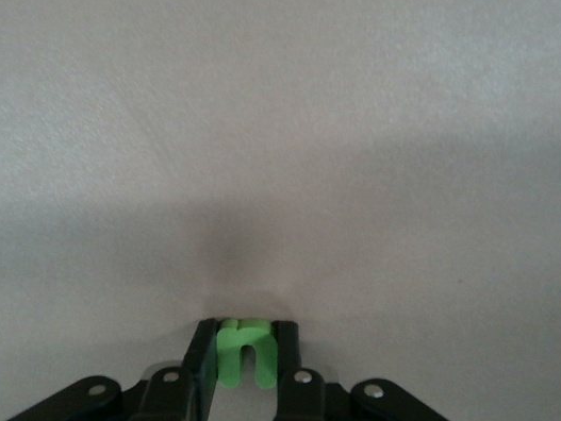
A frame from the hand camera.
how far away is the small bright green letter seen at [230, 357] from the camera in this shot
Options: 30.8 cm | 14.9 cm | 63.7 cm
14.9 cm
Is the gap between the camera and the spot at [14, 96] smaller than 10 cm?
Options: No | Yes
No
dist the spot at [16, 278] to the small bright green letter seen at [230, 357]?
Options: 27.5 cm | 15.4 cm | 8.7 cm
8.7 cm
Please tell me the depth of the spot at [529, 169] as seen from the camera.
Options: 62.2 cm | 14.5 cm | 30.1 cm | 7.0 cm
14.5 cm
